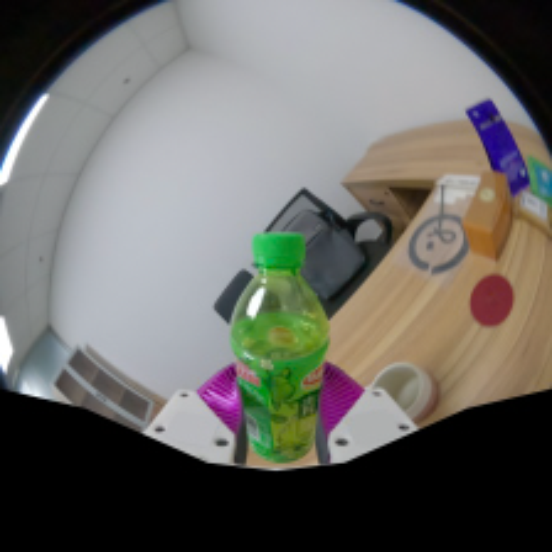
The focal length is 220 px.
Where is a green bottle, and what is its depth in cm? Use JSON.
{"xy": [279, 365], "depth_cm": 8.6}
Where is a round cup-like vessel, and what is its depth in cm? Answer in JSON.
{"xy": [402, 393], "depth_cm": 22.7}
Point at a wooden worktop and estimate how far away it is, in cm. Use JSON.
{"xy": [407, 272], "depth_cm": 38.1}
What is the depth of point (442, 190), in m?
0.384
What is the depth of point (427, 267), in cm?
33.9
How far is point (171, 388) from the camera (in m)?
1.913
